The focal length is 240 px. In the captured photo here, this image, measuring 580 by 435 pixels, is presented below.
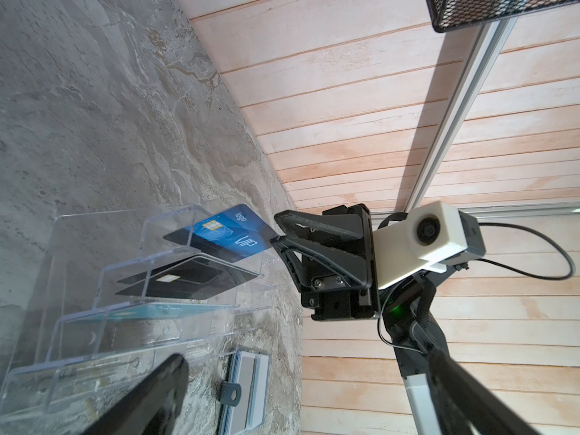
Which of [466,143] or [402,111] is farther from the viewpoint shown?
[466,143]

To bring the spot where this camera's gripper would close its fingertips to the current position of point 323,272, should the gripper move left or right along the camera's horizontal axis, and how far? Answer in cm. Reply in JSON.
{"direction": "right", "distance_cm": 2.4}

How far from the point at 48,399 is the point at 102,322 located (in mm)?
44

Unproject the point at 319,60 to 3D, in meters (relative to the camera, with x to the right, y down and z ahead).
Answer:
(0.048, -0.233, 0.391)

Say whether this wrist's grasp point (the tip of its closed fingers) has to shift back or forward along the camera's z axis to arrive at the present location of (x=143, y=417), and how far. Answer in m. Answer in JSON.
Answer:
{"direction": "back", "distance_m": 0.022}

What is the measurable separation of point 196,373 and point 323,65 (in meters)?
0.441

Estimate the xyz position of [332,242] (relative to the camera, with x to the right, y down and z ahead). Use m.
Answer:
(0.039, 0.021, 0.218)

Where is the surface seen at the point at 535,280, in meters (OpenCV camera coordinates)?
(0.793, 0.189, 0.727)

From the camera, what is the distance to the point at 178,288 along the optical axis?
171mm

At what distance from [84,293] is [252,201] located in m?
0.302

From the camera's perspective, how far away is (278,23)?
1.135ft

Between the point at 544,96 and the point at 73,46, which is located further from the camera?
the point at 544,96

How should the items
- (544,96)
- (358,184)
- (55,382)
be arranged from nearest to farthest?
(55,382) < (544,96) < (358,184)

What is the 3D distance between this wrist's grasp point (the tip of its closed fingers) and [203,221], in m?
0.094

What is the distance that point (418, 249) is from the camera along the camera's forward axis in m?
0.176

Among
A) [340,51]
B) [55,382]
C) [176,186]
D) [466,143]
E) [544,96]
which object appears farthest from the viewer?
[466,143]

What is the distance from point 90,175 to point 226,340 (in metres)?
0.249

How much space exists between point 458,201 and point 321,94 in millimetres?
636

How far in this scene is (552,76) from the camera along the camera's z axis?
0.397 meters

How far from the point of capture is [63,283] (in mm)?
162

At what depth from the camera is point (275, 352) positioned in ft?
1.718

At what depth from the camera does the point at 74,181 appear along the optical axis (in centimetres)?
17.3

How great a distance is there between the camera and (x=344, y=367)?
789 mm

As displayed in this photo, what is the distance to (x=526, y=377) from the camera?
664 mm

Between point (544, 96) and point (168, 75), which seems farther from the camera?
point (544, 96)

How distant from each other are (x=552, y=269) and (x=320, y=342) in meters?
0.784

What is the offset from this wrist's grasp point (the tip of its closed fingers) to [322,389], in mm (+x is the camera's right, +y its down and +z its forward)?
(105, 476, 691)
